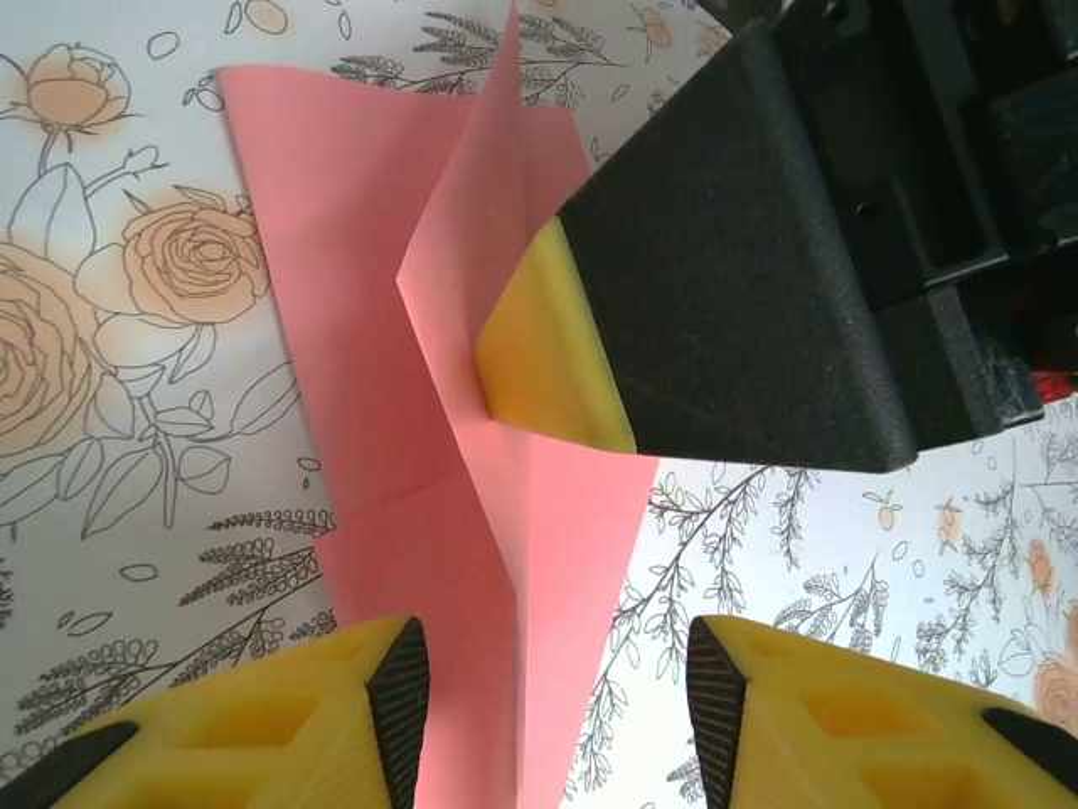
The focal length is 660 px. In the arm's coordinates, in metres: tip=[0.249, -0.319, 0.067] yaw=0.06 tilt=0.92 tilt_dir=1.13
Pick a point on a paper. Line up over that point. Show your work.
Paper: pixel (423, 558)
Going straight down, the gripper lands at: (431, 640)
Offset right in the picture ~ -0.002 m
Offset up in the picture ~ 0.016 m
Picture right, in the arm's axes = (cos(yaw), sin(yaw)) = (cos(0.06), sin(0.06)) = (0.998, 0.060)
Picture up, in the arm's axes = (-sin(yaw), cos(yaw)) = (-0.060, 0.998)
Move = offset right * picture right + offset up * picture up = -0.002 * (0.998, 0.060) + 0.016 * (-0.060, 0.998) = (-0.003, 0.016) m
New position = tip + move = (0.249, -0.319) + (-0.003, 0.016) = (0.246, -0.303) m
Length of the move = sqrt((-0.003)**2 + 0.016**2) = 0.016 m
Lined up before the move (within 0.02 m)? 0.016 < 0.02, so yes
